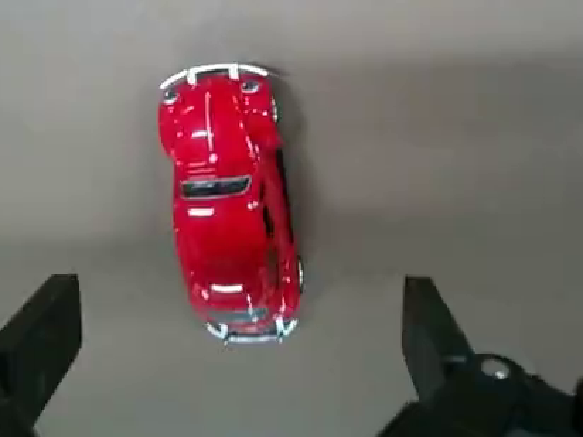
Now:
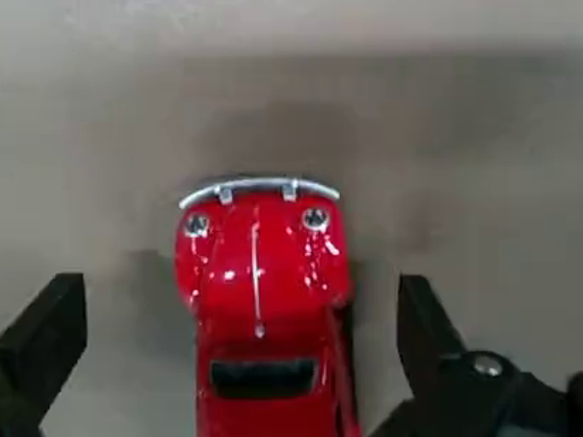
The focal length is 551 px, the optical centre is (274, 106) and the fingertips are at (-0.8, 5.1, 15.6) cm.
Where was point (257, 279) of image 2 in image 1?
[210, 130]
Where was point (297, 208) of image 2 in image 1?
[239, 83]
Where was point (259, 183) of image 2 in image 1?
[216, 68]
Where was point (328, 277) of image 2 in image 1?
[260, 124]
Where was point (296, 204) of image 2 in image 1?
[238, 81]
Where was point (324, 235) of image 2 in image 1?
[256, 98]
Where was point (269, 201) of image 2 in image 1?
[220, 80]
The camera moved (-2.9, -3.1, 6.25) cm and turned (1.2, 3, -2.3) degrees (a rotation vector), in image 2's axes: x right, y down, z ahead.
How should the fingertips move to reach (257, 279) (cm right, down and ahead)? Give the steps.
Match in image 1: (210, 130)
Lens distortion: small
Without the rotation = (210, 130) rotated by (-1.2, -3, 2.3) degrees = (179, 139)
Shift in y = 139 - 279 = -140 px
Pixels from centre = 139 - 106 = 33 px
Depth = (focal length × move down - pixels from centre × move ahead) / shift = (551 × (-3.1) - 33 × 6.25) / (-140) = (-1708.1 - 206.25) / (-140) = -1914.35 / (-140) = 13.7 cm
Right of the camera = (x - centre x) × depth / focal length = (257 - 274) × 13.7 / 551 = -0.4 cm
Down from the camera = (y - centre y) × depth / focal length = (279 - 106) × 13.7 / 551 = 4.3 cm
From the fingertips = (right, down, depth) - fingertips = (-0.4, 4.3, 13.7) - (-0.8, 5.1, 15.6) = (0.4, -0.8, -1.9) cm
Is that point where the fingertips would close? yes
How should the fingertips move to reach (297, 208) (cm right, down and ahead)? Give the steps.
Match in image 1: (239, 83)
Lens distortion: small
Without the rotation = (239, 83) rotated by (-1.2, -3, 2.3) degrees = (211, 92)
Shift in y = 92 - 208 = -116 px
Pixels from centre = 92 - 106 = -14 px
Depth = (focal length × move down - pixels from centre × move ahead) / shift = (551 × (-3.1) - (-14) × 6.25) / (-116) = (-1708.1 - (-87.5)) / (-116) = -1620.6 / (-116) = 14.0 cm
Right of the camera = (x - centre x) × depth / focal length = (297 - 274) × 14.0 / 551 = 0.6 cm
Down from the camera = (y - centre y) × depth / focal length = (208 - 106) × 14.0 / 551 = 2.6 cm
From the fingertips = (right, down, depth) - fingertips = (0.6, 2.6, 14.0) - (-0.8, 5.1, 15.6) = (1.4, -2.5, -1.6) cm
Is that point where the fingertips would close? no
